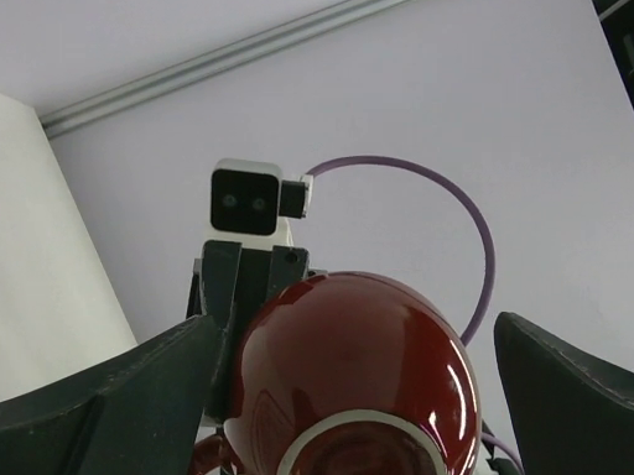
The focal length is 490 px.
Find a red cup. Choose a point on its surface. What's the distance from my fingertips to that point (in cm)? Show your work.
Where the fingertips would meet: at (352, 324), depth ≈ 14.9 cm
Red cup: at (349, 440), depth ≈ 15.3 cm
Ahead = object depth - fingertip depth = 15.3 - 14.9 = 0.4 cm
Right of the fingertips ≈ -0.1 cm
Down from the fingertips ≈ 3.8 cm
Distance = √(ahead² + right² + down²) = √(0.4² + (-0.1)² + 3.8²) = 3.8 cm
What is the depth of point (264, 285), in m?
0.28
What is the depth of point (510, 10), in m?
0.81
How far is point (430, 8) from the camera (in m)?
0.81
